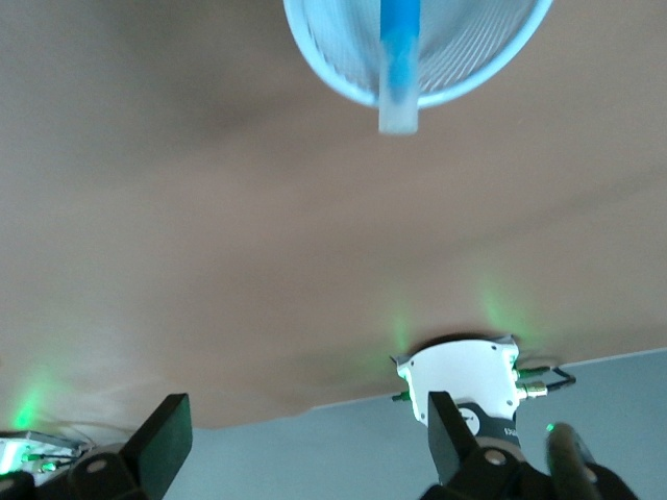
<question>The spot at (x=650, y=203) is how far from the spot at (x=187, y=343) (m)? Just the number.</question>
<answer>0.56</answer>
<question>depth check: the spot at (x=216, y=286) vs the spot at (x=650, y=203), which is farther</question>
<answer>spot at (x=216, y=286)</answer>
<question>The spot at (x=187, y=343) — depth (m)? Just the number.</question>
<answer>0.57</answer>
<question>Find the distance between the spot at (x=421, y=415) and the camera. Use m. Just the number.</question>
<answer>0.59</answer>
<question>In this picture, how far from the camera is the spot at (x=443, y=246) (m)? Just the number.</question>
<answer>0.41</answer>
